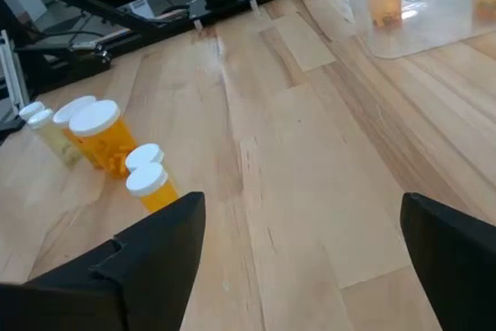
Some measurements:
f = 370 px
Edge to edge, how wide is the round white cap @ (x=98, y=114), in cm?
4.3 centimetres
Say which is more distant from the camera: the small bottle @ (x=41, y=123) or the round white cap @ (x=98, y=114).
the small bottle
